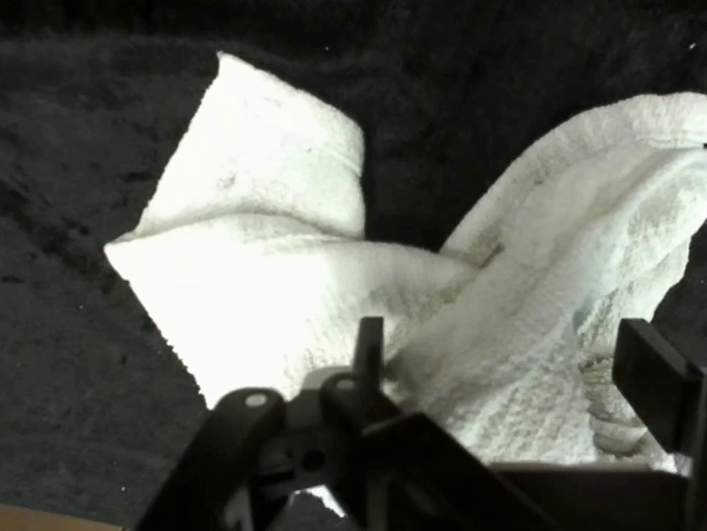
the white cloth at (261, 296) distance from viewpoint	7.0 inches
additional distance the spot at (566, 211) beyond the spot at (571, 419)	0.8 inches
depth of the spot at (380, 157)	7.6 inches
further back: the spot at (11, 481) or the spot at (443, 168)	the spot at (11, 481)
